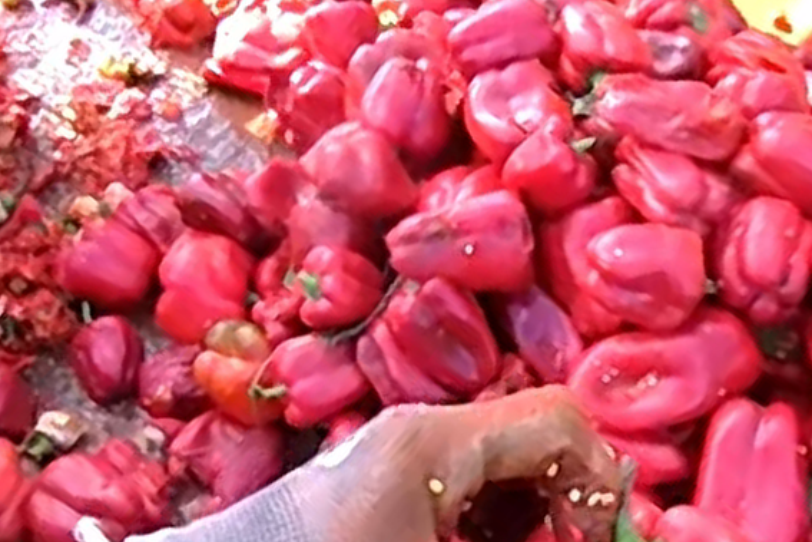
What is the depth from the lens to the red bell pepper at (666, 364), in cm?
66.2
